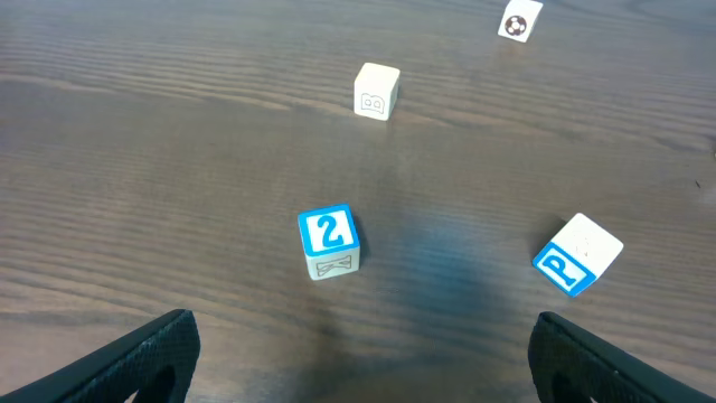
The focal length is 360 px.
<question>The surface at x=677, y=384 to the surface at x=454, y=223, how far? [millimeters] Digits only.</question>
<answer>185</answer>
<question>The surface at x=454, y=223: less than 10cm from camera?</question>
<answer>no</answer>
